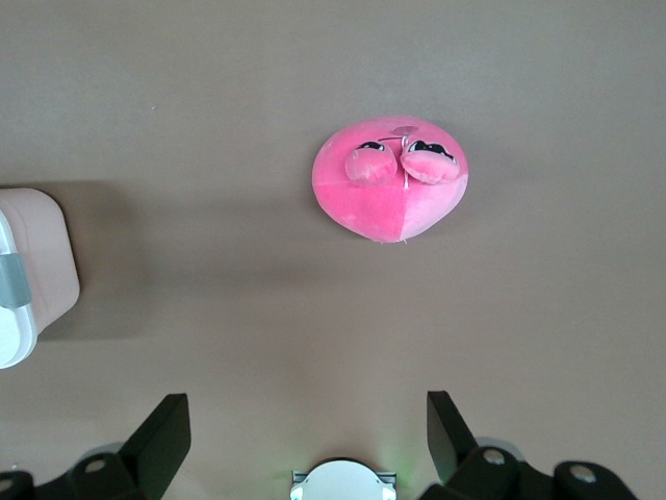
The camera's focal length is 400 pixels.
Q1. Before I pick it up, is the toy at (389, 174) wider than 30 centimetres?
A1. No

